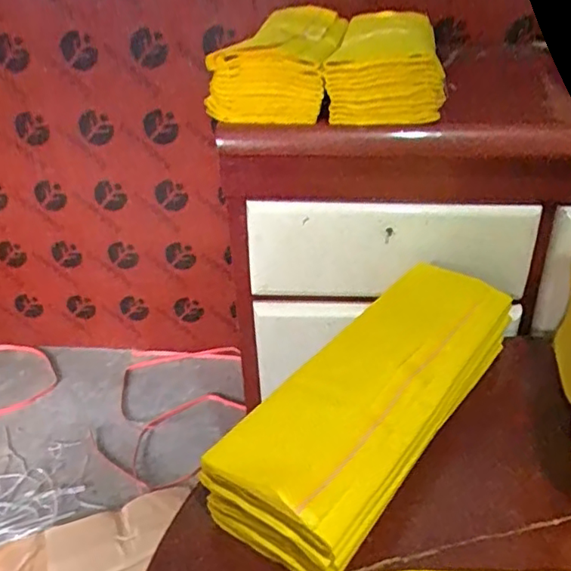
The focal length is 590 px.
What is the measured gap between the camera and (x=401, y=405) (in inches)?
19.19

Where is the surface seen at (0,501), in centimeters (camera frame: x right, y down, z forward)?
(-54.9, 41.7, 111.9)

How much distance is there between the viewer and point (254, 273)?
0.745 m

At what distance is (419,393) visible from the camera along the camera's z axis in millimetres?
503

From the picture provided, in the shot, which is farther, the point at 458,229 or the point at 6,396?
the point at 6,396

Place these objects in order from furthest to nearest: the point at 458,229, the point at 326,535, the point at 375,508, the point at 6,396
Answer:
the point at 6,396 → the point at 458,229 → the point at 375,508 → the point at 326,535

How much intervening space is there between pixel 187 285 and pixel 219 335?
0.164 m

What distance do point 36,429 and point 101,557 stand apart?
384 mm

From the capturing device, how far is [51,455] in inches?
47.75

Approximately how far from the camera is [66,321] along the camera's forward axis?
59.78 inches

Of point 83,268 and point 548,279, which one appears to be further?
point 83,268

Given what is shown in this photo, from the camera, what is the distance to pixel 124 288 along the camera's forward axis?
1464 mm

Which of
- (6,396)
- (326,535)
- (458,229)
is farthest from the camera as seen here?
(6,396)

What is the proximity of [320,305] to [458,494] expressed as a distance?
0.320 meters

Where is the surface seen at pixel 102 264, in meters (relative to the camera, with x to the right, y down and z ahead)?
(-0.438, -0.050, 1.405)

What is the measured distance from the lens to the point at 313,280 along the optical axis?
0.736m

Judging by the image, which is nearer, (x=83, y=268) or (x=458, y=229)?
(x=458, y=229)

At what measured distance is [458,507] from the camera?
0.479 meters

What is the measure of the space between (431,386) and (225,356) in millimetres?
1007

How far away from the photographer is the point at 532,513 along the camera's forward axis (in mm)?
478

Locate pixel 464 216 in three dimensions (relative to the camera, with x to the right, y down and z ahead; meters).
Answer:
(0.205, -0.079, 0.678)

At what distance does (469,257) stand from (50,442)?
96.5 centimetres

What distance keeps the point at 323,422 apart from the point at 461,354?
17.0 centimetres
